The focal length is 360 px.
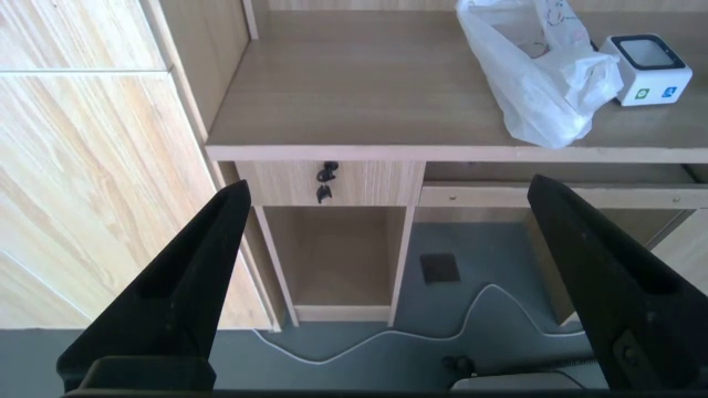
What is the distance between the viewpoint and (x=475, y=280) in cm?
109.0

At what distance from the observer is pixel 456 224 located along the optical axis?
1201 mm

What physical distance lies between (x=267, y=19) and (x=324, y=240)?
0.575 m

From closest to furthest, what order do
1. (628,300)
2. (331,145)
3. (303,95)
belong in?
(628,300) → (331,145) → (303,95)

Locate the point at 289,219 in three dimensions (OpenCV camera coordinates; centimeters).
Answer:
(-15.0, 2.8, 82.3)

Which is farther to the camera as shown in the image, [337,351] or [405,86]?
[337,351]

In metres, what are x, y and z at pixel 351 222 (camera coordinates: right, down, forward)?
(-0.012, 0.047, 1.073)

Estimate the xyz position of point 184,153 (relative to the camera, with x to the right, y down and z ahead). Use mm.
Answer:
(-232, -73, 486)

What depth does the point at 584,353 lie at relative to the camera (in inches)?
38.47

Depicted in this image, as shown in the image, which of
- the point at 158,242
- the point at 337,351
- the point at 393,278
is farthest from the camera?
the point at 337,351

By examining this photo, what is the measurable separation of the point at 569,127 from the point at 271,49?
1.633 feet

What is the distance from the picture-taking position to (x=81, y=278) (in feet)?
2.378

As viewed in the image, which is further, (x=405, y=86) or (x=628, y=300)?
(x=405, y=86)

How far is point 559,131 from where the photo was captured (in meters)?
0.450

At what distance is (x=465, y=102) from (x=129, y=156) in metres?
0.492

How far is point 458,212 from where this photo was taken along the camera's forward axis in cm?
120.4

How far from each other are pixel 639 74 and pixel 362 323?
814mm

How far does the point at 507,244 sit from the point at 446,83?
74.1cm

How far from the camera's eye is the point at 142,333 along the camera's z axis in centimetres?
7.2

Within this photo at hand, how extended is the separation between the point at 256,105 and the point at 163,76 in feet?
0.495

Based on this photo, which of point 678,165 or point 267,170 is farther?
point 678,165

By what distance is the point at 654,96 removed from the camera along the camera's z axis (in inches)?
21.70

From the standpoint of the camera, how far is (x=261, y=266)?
74.8cm
